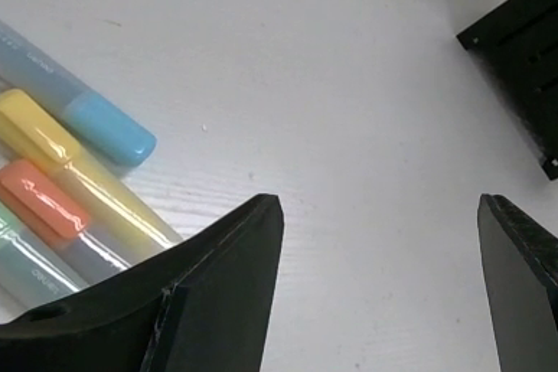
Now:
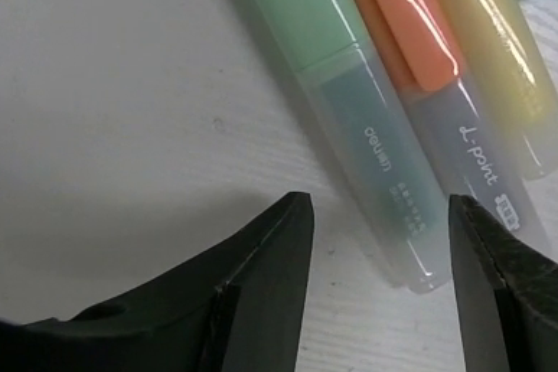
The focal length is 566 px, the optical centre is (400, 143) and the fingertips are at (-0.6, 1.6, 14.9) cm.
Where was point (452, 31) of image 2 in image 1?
[75, 203]
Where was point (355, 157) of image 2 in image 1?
[31, 291]
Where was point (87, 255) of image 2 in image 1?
out of view
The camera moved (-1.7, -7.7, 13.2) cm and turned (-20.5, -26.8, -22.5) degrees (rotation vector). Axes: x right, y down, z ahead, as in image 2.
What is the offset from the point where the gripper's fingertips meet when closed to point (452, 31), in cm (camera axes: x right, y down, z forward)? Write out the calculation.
In image 1: (75, 203)
Lens distortion: small
With the camera's turn undone = (75, 203) rotated by (20.5, 26.8, 22.5) degrees = (398, -67)
Shift in y = -67 − 31 = -98 px
Pixels from centre = -67 − 143 = -210 px
Depth = (focal length × move down − pixels from centre × move ahead) / shift = (566 × (-7.7) − (-210) × 13.2) / (-98) = (-4358.2 − (-2772)) / (-98) = -1586.2 / (-98) = 16.2 cm
Right of the camera = (x − centre x) × depth / focal length = (452 − 400) × 16.2 / 566 = 1.5 cm
Down from the camera = (y − centre y) × depth / focal length = (31 − 143) × 16.2 / 566 = -3.2 cm
From the fingertips = (right, down, depth) − fingertips = (1.5, -3.2, 16.2) − (-0.6, 1.6, 14.9) = (2.1, -4.8, 1.3) cm
Would the fingertips close on that exact spot? no
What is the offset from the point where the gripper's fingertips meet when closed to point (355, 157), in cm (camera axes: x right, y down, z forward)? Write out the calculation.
In image 1: (31, 291)
Lens distortion: small
With the camera's turn undone = (31, 291) rotated by (20.5, 26.8, 22.5) degrees = (346, -2)
Shift in y = -2 − 157 = -159 px
Pixels from centre = -2 − 143 = -145 px
Depth = (focal length × move down − pixels from centre × move ahead) / shift = (566 × (-7.7) − (-145) × 13.2) / (-159) = (-4358.2 − (-1914)) / (-159) = -2444.2 / (-159) = 15.4 cm
Right of the camera = (x − centre x) × depth / focal length = (355 − 400) × 15.4 / 566 = -1.2 cm
Down from the camera = (y − centre y) × depth / focal length = (157 − 143) × 15.4 / 566 = 0.4 cm
From the fingertips = (right, down, depth) − fingertips = (-1.2, 0.4, 15.4) − (-0.6, 1.6, 14.9) = (-0.6, -1.2, 0.5) cm
Would the fingertips close on that exact spot? maybe
